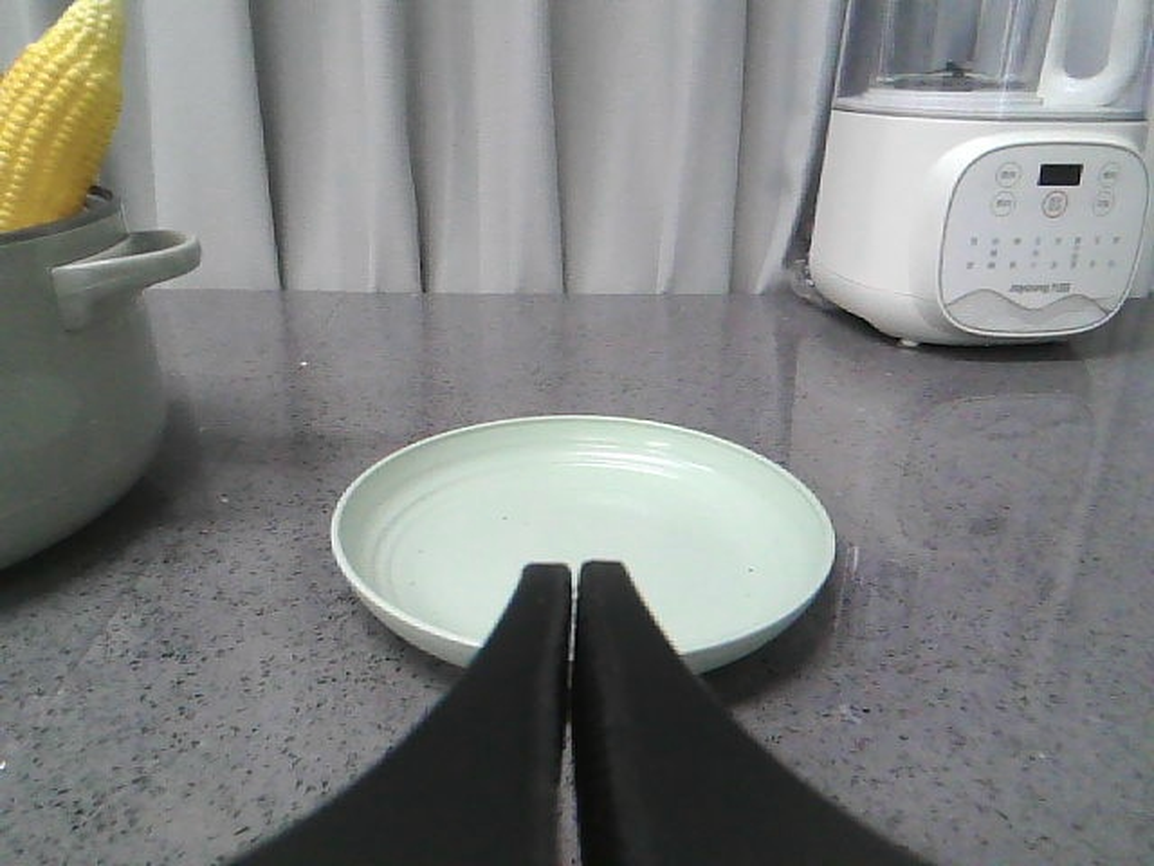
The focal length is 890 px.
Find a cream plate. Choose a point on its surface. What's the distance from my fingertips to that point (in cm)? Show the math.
Where the fingertips would meet: pixel (581, 627), depth ≈ 12.0 cm
Cream plate: pixel (723, 540), depth ≈ 38.6 cm
Ahead = object depth − fingertip depth = 38.6 − 12.0 = 26.6 cm
Right of the fingertips ≈ 6.2 cm
Down from the fingertips ≈ 2.9 cm
Distance = √(ahead² + right² + down²) = √(26.6² + 6.2² + 2.9²) = 27.5 cm
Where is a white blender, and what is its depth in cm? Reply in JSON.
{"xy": [983, 193], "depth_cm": 60.4}
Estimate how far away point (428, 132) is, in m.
0.780
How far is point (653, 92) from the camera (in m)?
0.778
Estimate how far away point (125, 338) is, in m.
0.377
